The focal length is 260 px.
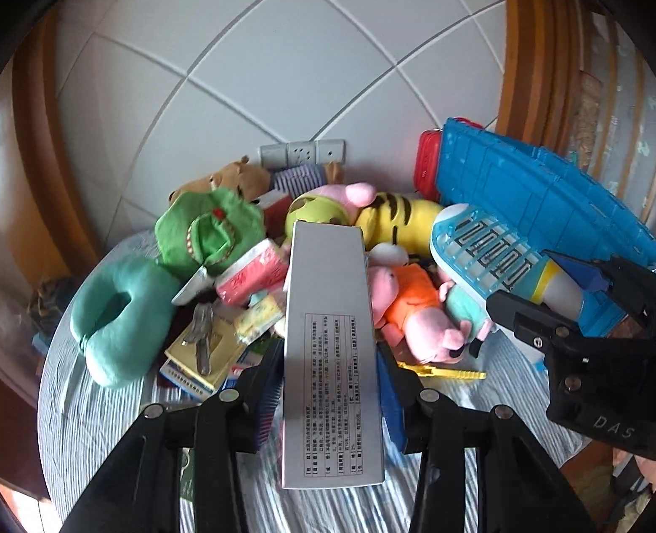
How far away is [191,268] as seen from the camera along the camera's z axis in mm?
436

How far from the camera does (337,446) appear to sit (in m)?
0.083

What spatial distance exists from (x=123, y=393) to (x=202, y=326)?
0.233m

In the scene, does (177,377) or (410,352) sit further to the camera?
(410,352)

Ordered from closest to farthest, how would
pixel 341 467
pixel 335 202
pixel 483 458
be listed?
pixel 483 458 → pixel 341 467 → pixel 335 202

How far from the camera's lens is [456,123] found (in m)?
0.499

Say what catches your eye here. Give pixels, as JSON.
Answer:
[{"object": "table", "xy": [96, 417]}]

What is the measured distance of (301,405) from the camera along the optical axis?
3.59 inches

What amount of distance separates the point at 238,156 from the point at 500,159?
0.663 metres

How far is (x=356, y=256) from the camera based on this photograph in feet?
0.451

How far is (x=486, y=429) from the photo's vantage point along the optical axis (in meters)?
0.060

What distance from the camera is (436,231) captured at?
15.5cm

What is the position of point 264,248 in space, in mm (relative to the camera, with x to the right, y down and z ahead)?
(-98, -28, 394)

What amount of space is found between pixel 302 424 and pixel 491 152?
527 millimetres

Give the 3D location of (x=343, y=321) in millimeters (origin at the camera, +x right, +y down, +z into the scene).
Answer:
(7, 25, 115)

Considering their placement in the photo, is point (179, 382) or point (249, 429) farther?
point (179, 382)

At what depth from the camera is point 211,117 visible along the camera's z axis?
1.896 ft

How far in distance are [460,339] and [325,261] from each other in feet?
0.929
